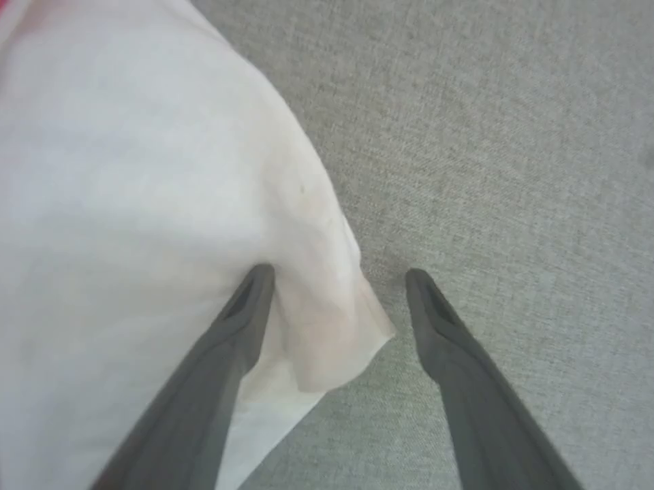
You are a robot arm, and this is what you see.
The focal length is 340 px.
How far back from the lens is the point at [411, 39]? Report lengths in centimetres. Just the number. 10.0
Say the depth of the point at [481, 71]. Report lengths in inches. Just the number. 4.2
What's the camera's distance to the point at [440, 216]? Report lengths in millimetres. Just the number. 106
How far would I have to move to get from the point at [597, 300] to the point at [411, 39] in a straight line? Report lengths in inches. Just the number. 4.7
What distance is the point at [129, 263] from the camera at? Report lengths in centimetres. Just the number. 8.7
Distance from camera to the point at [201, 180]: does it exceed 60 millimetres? Yep.
